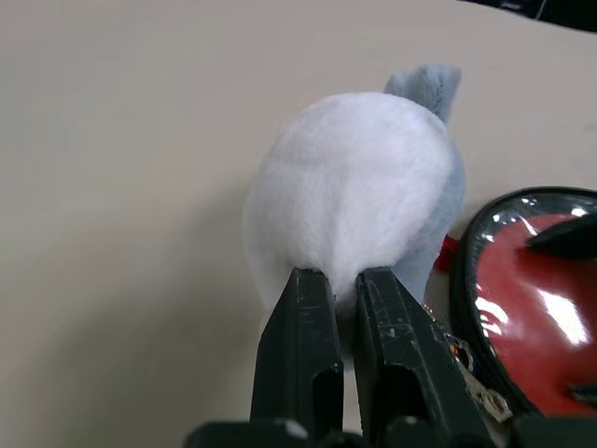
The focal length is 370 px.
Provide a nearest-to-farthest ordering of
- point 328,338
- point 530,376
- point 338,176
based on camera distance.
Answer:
point 328,338 < point 338,176 < point 530,376

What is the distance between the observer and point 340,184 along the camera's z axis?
0.087 m

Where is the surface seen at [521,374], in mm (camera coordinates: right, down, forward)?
(95, 63, 154)

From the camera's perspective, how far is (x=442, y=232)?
0.346 feet

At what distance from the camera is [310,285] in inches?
3.05

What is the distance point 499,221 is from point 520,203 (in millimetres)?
22

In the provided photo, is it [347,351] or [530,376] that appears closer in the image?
[347,351]

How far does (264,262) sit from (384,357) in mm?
47

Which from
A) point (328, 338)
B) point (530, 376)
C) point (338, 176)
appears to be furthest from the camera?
point (530, 376)

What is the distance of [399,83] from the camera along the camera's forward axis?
0.448ft

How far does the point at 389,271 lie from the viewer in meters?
0.084

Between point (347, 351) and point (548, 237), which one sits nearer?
point (347, 351)

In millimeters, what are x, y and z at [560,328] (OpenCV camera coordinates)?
(122, 47, 168)

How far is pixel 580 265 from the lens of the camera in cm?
18.9

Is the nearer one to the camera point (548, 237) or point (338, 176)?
point (338, 176)

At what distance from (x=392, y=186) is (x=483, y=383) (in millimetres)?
115

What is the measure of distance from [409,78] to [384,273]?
85 mm

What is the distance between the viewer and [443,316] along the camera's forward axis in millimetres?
176

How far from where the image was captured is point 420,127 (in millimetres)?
98

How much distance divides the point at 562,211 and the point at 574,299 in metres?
0.056

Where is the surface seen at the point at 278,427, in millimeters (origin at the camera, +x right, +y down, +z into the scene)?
(-3, 27, 49)

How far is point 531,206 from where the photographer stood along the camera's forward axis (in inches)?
8.17

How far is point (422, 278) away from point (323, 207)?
40 mm
